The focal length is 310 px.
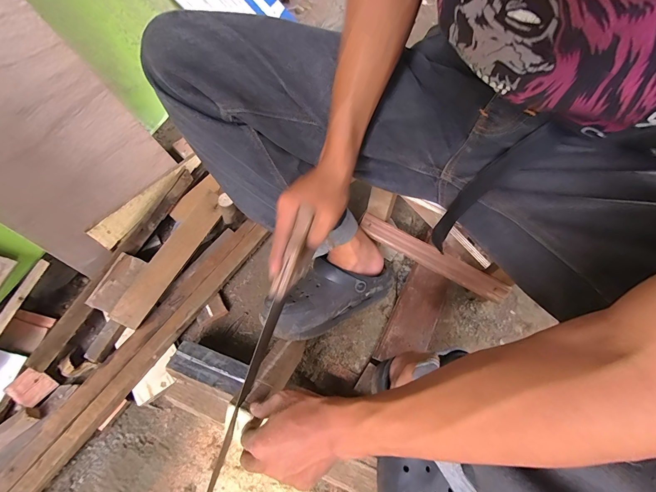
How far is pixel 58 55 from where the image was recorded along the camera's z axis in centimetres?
59.6

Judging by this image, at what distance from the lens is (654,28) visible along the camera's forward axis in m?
0.167

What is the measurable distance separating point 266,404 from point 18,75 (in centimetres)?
69.5

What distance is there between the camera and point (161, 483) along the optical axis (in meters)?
0.524

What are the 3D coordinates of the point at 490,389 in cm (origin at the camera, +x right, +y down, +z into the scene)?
(10.2, 9.1, 19.7)

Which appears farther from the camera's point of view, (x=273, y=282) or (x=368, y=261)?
(x=368, y=261)

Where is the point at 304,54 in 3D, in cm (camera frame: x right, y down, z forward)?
(-2.8, -23.7, 38.6)

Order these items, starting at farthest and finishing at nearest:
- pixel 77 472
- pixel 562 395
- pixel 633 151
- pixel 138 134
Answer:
pixel 138 134, pixel 77 472, pixel 633 151, pixel 562 395

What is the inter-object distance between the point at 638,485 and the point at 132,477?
669 millimetres

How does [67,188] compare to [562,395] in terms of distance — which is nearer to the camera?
[562,395]

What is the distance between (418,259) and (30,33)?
813 millimetres

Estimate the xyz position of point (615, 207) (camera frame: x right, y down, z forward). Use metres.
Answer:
(0.222, -0.029, 0.241)

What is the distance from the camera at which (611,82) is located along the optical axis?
0.194 metres

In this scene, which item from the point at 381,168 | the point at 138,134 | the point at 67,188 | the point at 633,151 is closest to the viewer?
the point at 633,151

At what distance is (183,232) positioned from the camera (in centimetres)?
63.2

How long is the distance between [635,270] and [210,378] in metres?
0.538

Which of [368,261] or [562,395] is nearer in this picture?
[562,395]

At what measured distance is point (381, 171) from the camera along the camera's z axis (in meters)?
0.449

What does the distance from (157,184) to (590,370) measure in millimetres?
808

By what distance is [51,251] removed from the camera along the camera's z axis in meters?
0.600

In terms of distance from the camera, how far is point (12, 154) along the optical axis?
0.548 m

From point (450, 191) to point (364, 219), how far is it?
234mm

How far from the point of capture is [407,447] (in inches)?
9.55
